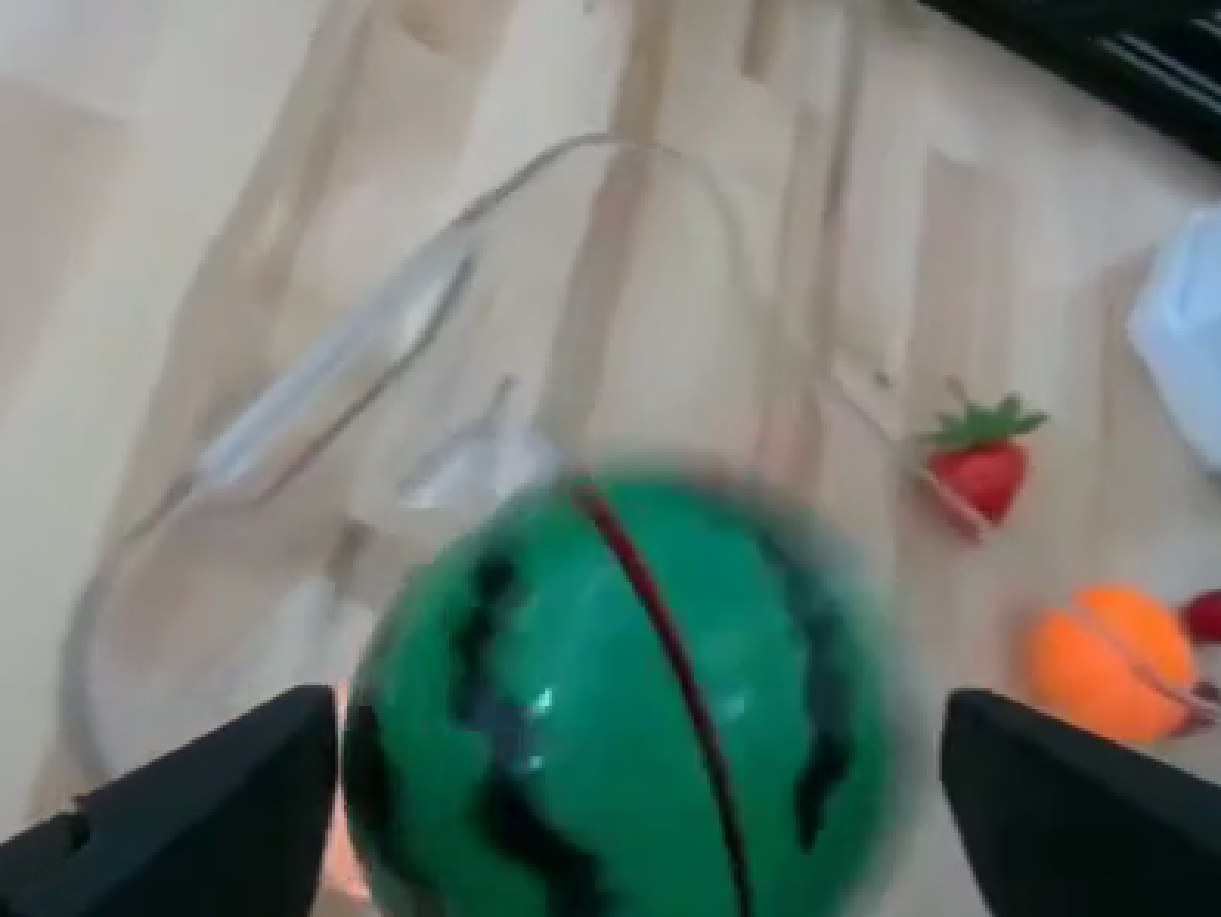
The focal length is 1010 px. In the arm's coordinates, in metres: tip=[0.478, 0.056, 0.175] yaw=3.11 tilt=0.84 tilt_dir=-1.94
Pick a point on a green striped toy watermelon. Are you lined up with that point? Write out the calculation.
Green striped toy watermelon: pixel (621, 748)
Spot straight below the gripper: (646, 728)
Offset right in the picture ≈ -0.010 m
Offset up in the picture ≈ -0.006 m
Picture right, in the arm's axes = (cos(yaw), sin(yaw)) = (cos(3.11), sin(3.11)) = (-1.000, 0.032)
Picture up, in the arm's axes = (-sin(yaw), cos(yaw)) = (-0.032, -1.000)
Move = offset right · picture right + offset up · picture up = -0.010 · (-1.000, 0.032) + (-0.006) · (-0.032, -1.000) = (0.010, 0.006) m
Target = tip + move = (0.478, 0.056) + (0.010, 0.006) = (0.488, 0.062) m
Length of the move = √(0.010² + 0.006²) = 0.012 m
Lined up (within 0.02 m)? 0.012 < 0.02, so yes
